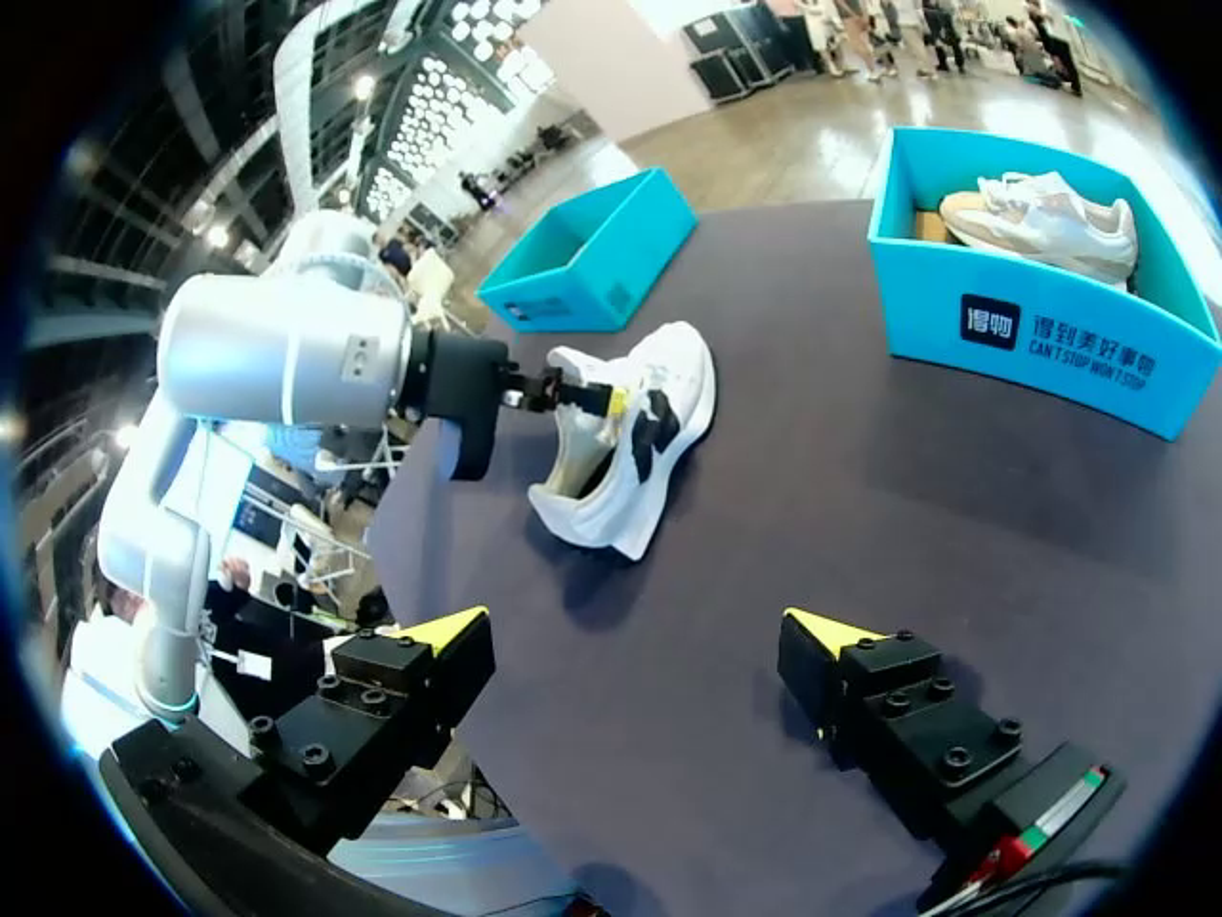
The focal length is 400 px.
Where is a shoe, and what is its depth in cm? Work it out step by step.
Position in the image: (669, 377)
Edges: (606, 546), (637, 346)
Apparent size = √((637 - 606)² + (546 - 346)²) = 202 px
Physical size ≈ 21.2 cm
Distance = focal length × physical size / apparent size = 400 × 21.2 / 202 = 42.0 cm
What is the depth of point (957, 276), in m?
0.21
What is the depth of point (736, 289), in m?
0.51
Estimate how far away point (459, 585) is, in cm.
56.0
